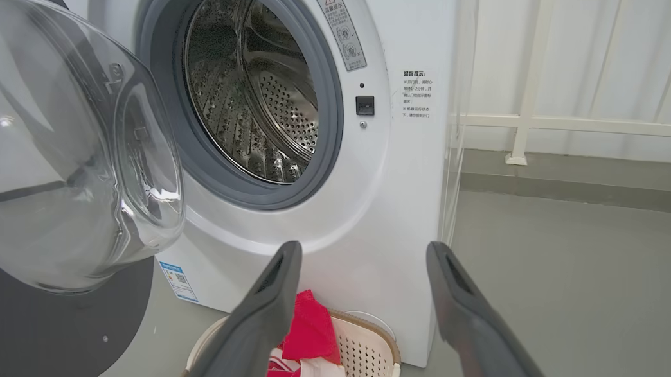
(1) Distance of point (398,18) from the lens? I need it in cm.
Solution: 32.3 centimetres.
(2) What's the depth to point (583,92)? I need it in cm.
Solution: 112.1 centimetres.
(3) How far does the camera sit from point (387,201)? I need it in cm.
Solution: 41.1 centimetres.
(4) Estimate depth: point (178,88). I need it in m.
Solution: 0.569 metres.
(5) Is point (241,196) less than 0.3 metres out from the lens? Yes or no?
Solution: No.
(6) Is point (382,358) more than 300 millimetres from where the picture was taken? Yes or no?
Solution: Yes.
